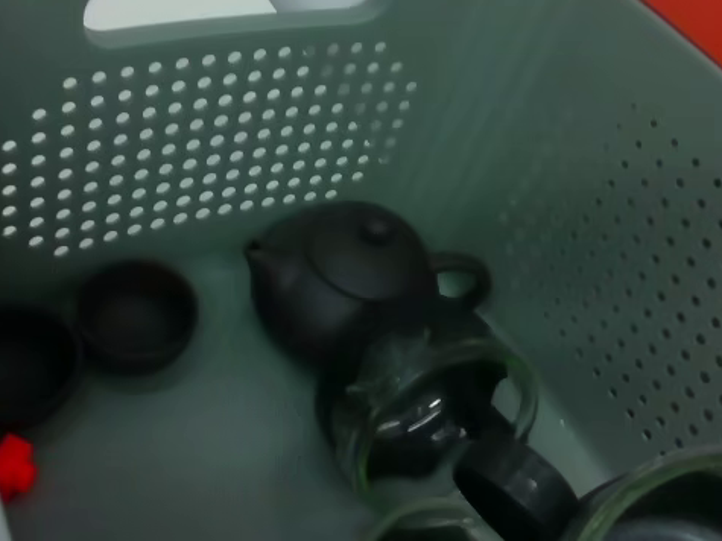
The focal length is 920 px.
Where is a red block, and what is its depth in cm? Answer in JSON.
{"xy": [11, 465], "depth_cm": 31.9}
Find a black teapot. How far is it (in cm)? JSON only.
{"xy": [341, 277], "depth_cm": 36.5}
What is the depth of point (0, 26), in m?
0.270
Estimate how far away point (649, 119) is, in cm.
32.8
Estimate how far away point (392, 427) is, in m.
0.355
